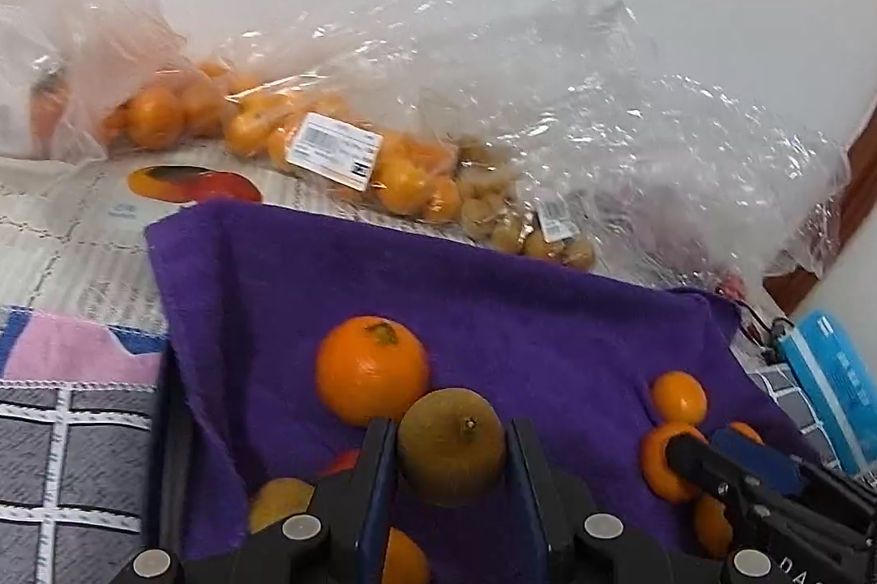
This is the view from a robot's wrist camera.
Tell me how wide the round green-brown fruit @ (451,458) is.
-> 1.0 inches
Depth reading at the purple towel @ (541,328)?
(1) 11.1 inches (2) 23.2 inches (3) 48.6 inches
-> (1)
Depth reading at the round green-brown fruit @ (451,458)?
(1) 2.4 inches (2) 4.2 inches
-> (2)
